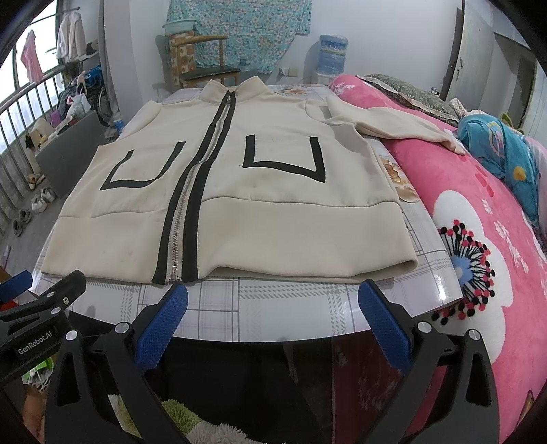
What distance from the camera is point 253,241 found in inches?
7.62

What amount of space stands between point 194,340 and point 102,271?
0.405 ft

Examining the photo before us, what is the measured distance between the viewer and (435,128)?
1.229 feet

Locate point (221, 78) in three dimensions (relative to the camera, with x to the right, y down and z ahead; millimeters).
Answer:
(-342, -1013, 1149)

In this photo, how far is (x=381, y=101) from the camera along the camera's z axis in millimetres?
473

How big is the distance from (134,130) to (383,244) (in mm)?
495

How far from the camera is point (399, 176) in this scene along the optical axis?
0.900ft

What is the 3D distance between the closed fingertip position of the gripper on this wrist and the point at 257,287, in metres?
0.054

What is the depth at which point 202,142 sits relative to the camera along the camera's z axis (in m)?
0.316

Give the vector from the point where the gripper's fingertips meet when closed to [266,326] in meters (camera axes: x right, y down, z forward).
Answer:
(-0.005, 0.045, 0.029)

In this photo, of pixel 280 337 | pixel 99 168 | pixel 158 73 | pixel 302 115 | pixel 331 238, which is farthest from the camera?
pixel 158 73

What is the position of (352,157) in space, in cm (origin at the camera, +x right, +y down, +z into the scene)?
(12.3, -10.3, 29.0)

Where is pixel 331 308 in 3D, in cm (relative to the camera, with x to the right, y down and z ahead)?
(5.2, 7.2, 16.8)

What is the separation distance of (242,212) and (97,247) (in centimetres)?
17.7

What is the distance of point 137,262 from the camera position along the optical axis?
6.87 inches

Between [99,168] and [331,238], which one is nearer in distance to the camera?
[331,238]

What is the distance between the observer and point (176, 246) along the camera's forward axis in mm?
183

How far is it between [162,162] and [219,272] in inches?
8.10

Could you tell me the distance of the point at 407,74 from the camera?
1393mm

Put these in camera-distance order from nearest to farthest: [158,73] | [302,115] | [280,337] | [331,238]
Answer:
[280,337] < [331,238] < [302,115] < [158,73]

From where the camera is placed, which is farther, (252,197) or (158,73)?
(158,73)

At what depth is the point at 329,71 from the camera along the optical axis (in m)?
1.427

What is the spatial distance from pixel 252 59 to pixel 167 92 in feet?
2.848

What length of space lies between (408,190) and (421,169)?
7.9 centimetres

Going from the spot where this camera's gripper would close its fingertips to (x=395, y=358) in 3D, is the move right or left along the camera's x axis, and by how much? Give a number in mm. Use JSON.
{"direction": "right", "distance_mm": 48}

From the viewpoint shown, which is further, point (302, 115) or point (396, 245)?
point (302, 115)

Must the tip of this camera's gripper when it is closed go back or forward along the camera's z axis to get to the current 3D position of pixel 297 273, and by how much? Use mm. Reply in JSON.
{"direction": "forward", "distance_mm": 51}
